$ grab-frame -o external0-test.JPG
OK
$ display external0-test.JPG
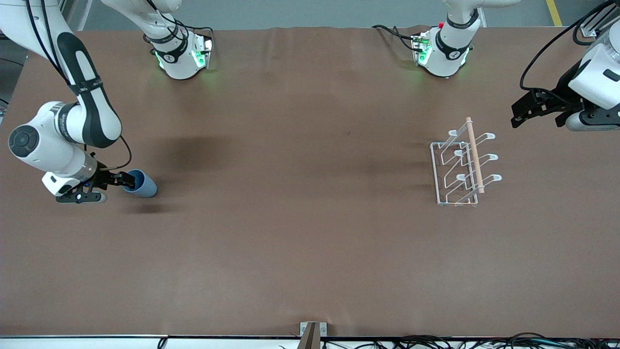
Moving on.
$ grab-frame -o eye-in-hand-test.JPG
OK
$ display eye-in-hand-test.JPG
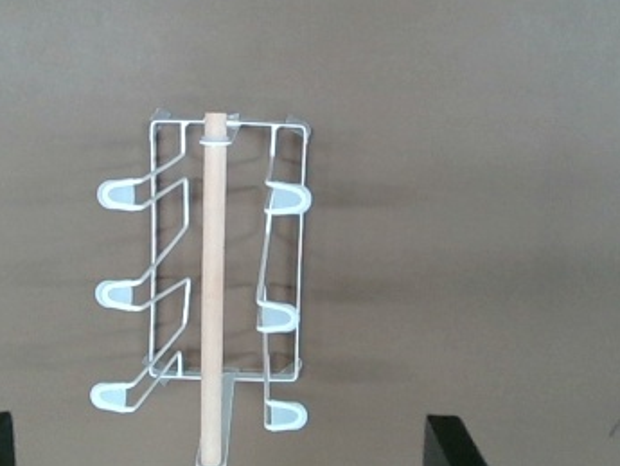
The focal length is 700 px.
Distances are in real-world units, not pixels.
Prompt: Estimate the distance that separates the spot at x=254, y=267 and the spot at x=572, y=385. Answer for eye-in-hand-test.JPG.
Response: 12.1 inches.

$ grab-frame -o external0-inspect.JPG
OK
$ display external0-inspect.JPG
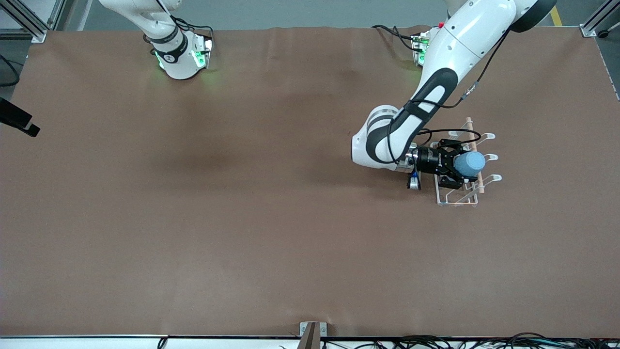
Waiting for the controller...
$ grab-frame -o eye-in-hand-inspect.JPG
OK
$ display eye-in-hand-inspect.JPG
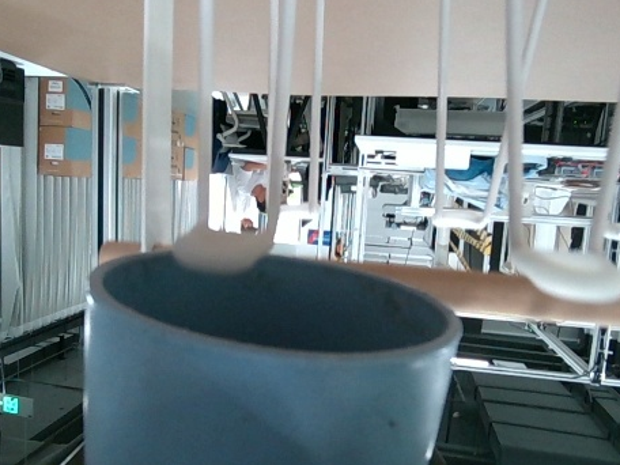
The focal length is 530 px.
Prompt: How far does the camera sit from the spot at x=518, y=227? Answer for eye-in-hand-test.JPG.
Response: 24.5 inches.

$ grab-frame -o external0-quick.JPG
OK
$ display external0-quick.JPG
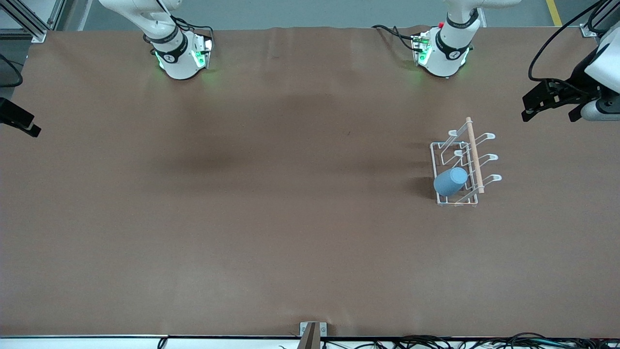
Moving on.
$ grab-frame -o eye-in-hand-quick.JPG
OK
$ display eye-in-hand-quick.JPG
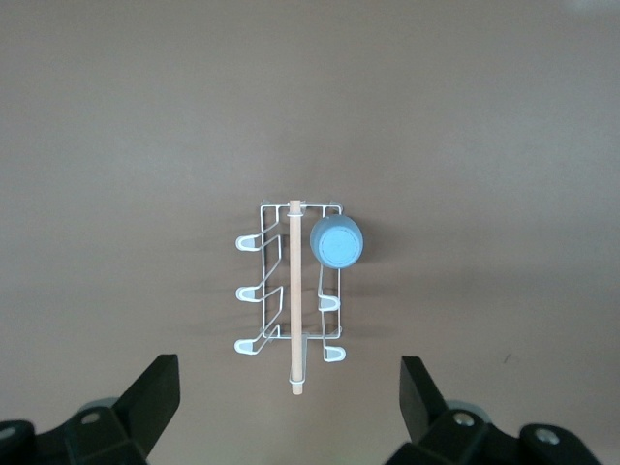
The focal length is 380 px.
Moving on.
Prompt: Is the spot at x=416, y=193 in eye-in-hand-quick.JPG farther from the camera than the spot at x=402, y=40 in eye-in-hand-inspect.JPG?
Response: Yes.

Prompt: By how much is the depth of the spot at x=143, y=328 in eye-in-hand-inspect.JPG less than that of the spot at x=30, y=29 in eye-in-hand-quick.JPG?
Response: 20.4 inches.

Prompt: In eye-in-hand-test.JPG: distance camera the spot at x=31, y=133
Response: 22.9 inches.

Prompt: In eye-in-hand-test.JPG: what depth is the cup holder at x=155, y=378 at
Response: 24.9 inches.

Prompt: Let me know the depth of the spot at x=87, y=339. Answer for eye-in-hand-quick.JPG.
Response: 26.1 inches.

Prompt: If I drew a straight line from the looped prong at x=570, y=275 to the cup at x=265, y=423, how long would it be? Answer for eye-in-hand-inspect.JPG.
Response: 2.8 inches.

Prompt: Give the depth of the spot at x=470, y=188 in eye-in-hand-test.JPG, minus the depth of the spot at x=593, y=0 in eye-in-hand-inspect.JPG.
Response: 9.0 inches.

